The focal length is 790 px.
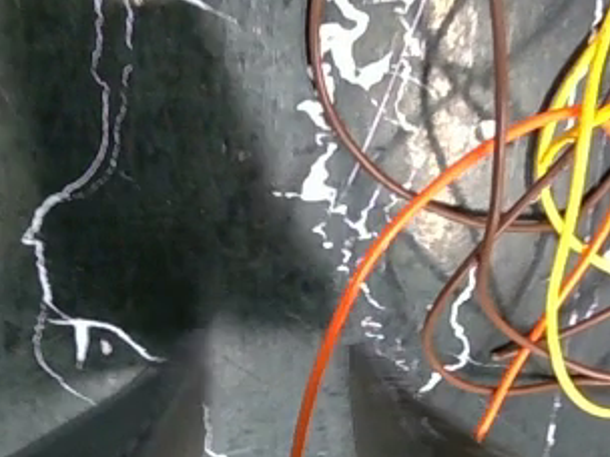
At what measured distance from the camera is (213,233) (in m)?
0.145

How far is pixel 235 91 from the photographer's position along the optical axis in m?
0.137

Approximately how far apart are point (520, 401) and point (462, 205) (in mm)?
56

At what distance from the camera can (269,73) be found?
13.8 cm

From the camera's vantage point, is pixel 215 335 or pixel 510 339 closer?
pixel 215 335

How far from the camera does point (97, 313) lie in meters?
0.143

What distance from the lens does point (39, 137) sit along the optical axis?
129mm

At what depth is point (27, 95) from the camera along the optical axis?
4.97 inches

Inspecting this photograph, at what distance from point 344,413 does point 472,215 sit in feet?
0.167

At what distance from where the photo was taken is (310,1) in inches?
5.35

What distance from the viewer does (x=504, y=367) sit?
0.590 feet

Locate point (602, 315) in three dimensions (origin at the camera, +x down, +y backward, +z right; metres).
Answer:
(0.020, -0.180, 0.068)

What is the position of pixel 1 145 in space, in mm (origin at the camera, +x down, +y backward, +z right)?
(-14, -128, -50)

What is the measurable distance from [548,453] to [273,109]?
116 mm

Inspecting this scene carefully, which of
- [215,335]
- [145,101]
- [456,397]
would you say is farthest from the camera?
[456,397]

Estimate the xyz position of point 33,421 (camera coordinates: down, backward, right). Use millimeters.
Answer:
(37, -147, -52)

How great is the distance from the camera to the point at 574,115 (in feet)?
0.516

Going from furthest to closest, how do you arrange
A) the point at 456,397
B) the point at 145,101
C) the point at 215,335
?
the point at 456,397 → the point at 215,335 → the point at 145,101

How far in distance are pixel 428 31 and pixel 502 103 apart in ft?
0.073

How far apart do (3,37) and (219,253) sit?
0.174ft

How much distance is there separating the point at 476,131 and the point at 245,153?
0.154ft

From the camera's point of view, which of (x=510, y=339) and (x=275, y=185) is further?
(x=510, y=339)

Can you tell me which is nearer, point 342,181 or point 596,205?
point 342,181
